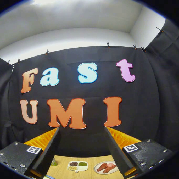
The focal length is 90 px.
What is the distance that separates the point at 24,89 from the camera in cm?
79.9

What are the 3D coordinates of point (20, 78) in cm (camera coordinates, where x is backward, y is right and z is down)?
(-85.8, -90.2, -18.9)

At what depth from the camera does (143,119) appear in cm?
64.3

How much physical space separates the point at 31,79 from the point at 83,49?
723mm

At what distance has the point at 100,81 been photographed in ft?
2.442

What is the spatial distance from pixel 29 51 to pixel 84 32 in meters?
1.109

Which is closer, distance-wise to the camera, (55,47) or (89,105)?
(89,105)

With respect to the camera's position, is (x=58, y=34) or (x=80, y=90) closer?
(x=80, y=90)

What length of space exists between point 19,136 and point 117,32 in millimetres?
2684

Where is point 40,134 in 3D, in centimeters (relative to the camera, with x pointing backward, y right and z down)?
(-66.0, -49.8, 53.3)

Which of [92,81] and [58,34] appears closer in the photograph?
[92,81]

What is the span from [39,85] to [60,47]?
80.5 centimetres

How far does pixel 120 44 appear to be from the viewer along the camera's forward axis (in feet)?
3.848

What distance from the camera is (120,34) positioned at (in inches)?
51.90

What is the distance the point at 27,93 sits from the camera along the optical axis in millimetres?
785

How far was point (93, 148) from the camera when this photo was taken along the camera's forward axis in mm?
587

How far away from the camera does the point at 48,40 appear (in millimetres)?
1230

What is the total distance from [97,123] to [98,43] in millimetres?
1270

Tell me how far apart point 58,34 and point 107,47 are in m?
1.098

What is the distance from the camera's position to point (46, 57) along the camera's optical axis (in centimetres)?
92.0

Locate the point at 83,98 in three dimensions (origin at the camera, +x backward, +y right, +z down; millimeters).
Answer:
(-703, -48, 83)
